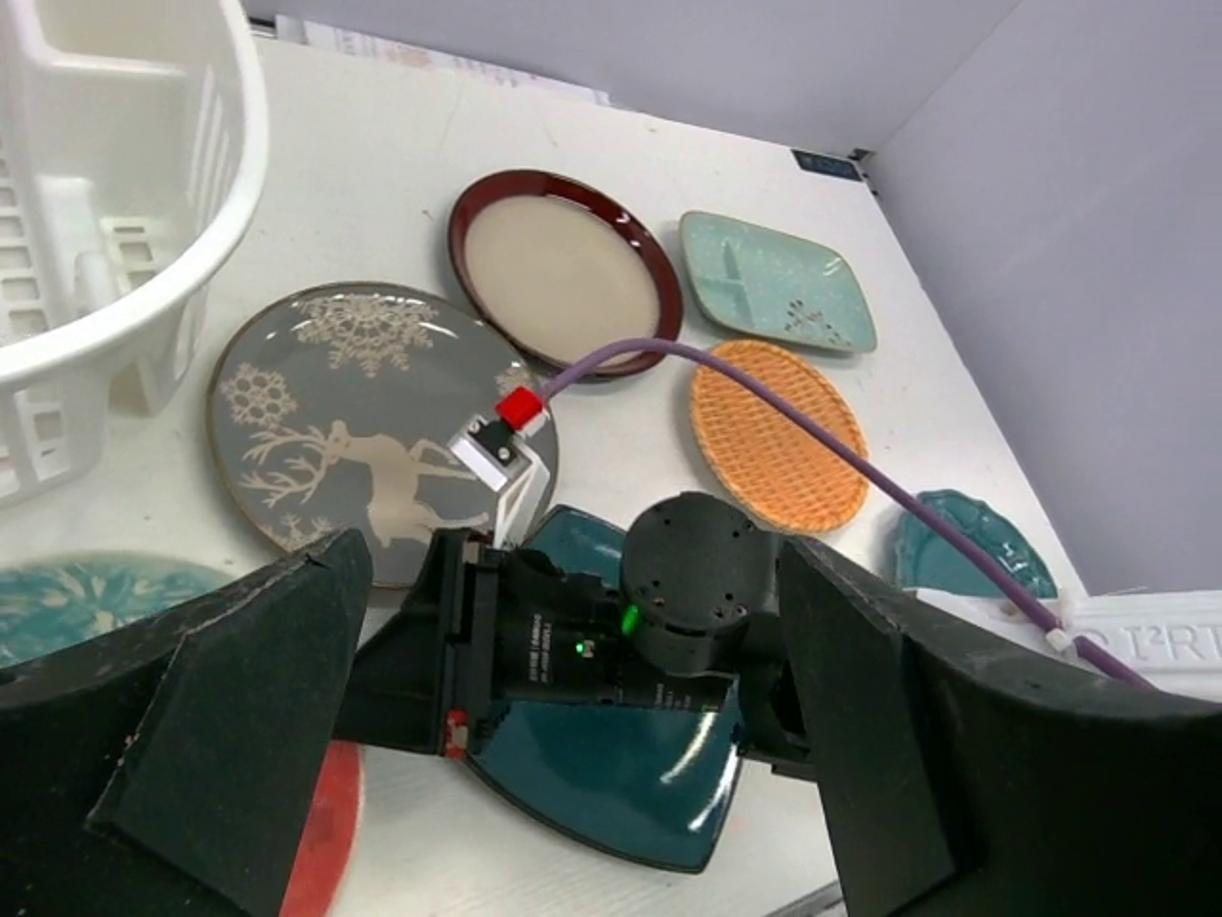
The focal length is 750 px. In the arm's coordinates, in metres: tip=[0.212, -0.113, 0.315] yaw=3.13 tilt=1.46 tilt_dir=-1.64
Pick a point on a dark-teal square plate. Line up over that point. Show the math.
Dark-teal square plate: pixel (621, 793)
Spot straight below the gripper: (317, 781)
Gap right in the image: about 0.164 m
Gap up in the image: about 0.004 m
Image right, in the arm's axes = (cos(yaw), sin(yaw)) = (cos(3.13), sin(3.13)) = (-1.000, 0.012)
Image up, in the arm's axes = (-sin(yaw), cos(yaw)) = (-0.012, -1.000)
Move = gap right * image right + gap up * image up = 0.164 * (-1.000, 0.012) + 0.004 * (-0.012, -1.000) = (-0.164, -0.002) m
Target = tip + move = (0.212, -0.113) + (-0.164, -0.002) = (0.048, -0.115) m
Distance to move = sqrt((-0.164)^2 + (-0.002)^2) = 0.164 m
Already lined up (within 0.02 m)? 0.164 >= 0.02, so no
